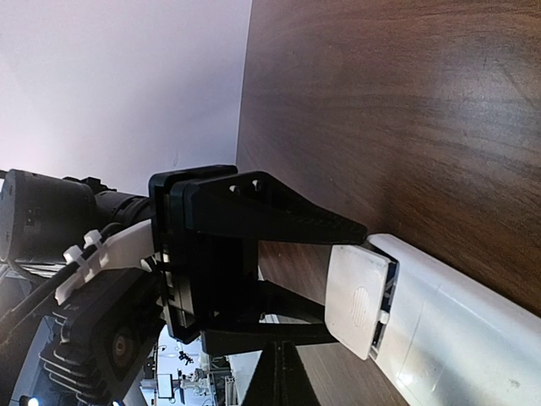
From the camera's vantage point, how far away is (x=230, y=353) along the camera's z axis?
0.451ft

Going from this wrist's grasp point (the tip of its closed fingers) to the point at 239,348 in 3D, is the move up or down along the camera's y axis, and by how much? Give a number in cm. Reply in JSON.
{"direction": "down", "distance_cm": 2.3}

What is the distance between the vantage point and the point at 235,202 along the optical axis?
11.8 centimetres

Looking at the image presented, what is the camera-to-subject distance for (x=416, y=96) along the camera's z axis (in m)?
0.11

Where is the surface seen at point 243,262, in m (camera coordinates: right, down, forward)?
(-0.019, 0.038, 0.173)

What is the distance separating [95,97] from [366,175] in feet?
2.08

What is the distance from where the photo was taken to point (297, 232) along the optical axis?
11.8cm

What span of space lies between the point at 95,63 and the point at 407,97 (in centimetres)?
65.2

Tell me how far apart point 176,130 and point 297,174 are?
17.49 inches

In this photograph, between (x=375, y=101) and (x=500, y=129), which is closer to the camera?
(x=500, y=129)

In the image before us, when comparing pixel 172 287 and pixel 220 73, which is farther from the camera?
pixel 220 73

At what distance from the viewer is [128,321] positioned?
88 millimetres

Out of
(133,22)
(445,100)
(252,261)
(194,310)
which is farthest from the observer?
(133,22)

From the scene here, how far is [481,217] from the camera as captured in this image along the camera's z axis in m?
0.08

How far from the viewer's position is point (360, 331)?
4.35 inches

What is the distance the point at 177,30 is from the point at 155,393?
11.962 feet

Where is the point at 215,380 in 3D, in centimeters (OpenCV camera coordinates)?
(-65.4, 199.8, 273.5)

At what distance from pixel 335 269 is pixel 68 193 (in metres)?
0.16

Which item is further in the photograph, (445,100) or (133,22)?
(133,22)

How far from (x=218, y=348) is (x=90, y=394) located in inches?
3.25

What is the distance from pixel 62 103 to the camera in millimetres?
518

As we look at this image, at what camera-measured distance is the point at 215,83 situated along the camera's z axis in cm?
57.3

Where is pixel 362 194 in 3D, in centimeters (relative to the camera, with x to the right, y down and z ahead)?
(4.8, -0.3, 15.4)

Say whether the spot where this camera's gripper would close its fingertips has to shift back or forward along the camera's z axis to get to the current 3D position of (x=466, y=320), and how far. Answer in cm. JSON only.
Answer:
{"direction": "back", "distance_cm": 2.9}

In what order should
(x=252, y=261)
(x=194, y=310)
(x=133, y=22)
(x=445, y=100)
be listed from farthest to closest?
(x=133, y=22), (x=252, y=261), (x=194, y=310), (x=445, y=100)

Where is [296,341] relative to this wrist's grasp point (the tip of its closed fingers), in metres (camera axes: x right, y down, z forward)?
(0.009, 0.016, 0.040)

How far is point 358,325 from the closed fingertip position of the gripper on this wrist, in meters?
0.04
